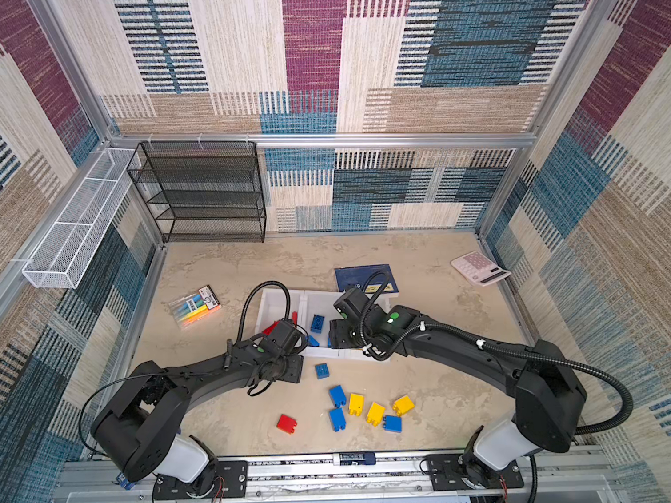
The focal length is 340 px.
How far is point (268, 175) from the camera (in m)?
1.083
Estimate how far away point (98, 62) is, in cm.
80.4
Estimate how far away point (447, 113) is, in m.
0.925
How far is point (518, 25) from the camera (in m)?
0.762
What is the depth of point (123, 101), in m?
0.880
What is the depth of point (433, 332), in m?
0.553
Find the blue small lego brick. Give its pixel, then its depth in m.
(322, 370), 0.890 m
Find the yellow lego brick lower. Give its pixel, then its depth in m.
(376, 413), 0.816 m
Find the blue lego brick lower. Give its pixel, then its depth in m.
(338, 422), 0.807 m
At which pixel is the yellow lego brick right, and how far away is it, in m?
(404, 405), 0.827 m
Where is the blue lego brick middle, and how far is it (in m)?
(337, 393), 0.844 m
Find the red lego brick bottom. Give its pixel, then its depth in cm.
(284, 422), 81.9 cm
